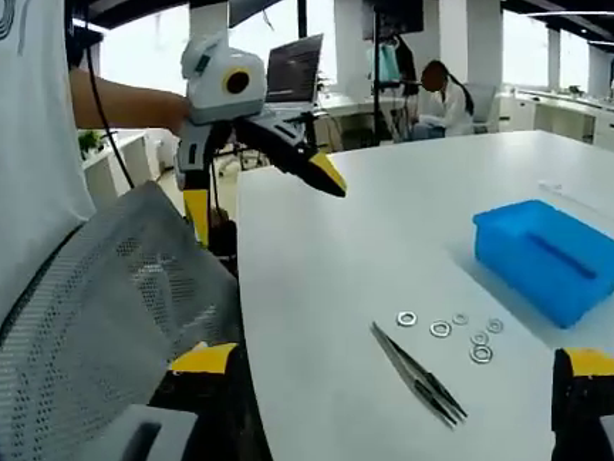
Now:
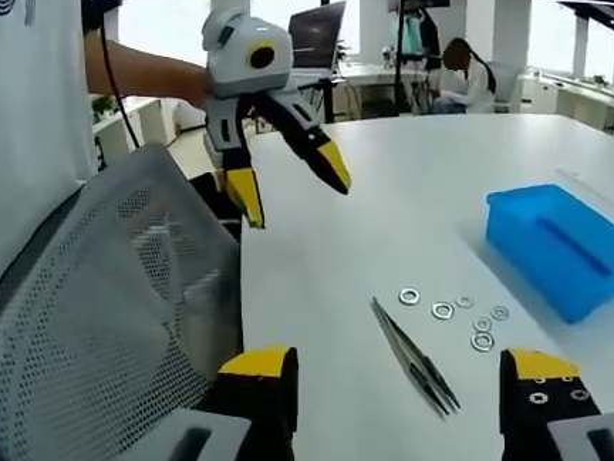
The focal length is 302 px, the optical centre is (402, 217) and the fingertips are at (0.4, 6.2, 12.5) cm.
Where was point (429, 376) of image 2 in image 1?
[433, 390]
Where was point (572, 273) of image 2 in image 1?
[561, 281]
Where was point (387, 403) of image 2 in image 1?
[395, 419]
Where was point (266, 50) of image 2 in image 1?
[241, 75]
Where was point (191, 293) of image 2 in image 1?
[188, 331]
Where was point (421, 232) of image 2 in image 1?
[412, 257]
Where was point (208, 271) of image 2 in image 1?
[204, 307]
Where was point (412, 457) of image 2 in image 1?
out of view
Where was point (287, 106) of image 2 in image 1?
[270, 127]
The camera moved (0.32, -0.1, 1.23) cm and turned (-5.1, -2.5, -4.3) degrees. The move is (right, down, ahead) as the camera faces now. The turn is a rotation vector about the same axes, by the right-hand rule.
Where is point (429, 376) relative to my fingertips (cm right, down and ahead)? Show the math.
Same point in image 1: (433, 390)
Lens distortion: too large to triangulate
Estimated depth: about 19.6 cm
Right of the camera: about 1.9 cm
Down from the camera: about 11.5 cm
Offset = (right, down, depth) - fingertips = (1.9, 11.5, 19.6) - (0.4, 6.2, 12.5) = (1.5, 5.3, 7.1) cm
Between the fingers? no
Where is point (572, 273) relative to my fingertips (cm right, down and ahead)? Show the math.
Same point in image 1: (561, 281)
Lens distortion: too large to triangulate
Estimated depth: about 22.4 cm
Right of the camera: about 14.4 cm
Down from the camera: about 4.8 cm
Offset = (right, down, depth) - fingertips = (14.4, 4.8, 22.4) - (0.4, 6.2, 12.5) = (14.0, -1.4, 9.9) cm
Between the fingers? no
